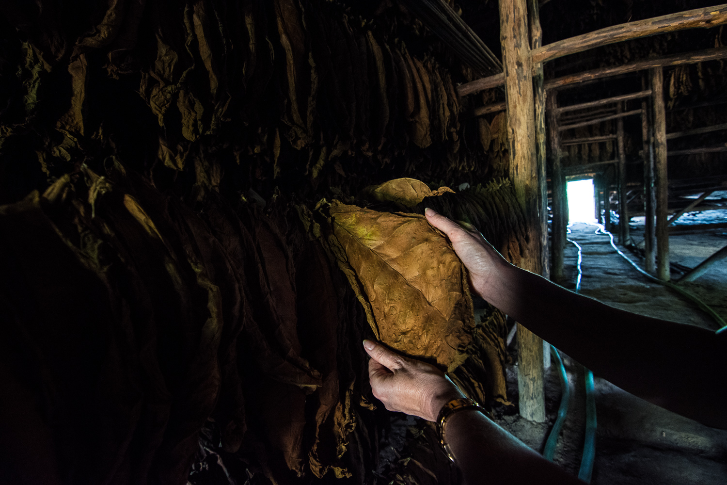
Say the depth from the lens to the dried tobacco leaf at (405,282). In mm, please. Approx. 443 millimeters
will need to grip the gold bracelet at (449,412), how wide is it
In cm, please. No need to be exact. Approx. 6 centimeters
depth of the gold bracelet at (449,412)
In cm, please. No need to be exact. Approx. 38 centimeters
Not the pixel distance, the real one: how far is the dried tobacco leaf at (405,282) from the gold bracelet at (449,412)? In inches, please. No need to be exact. Approx. 6 inches
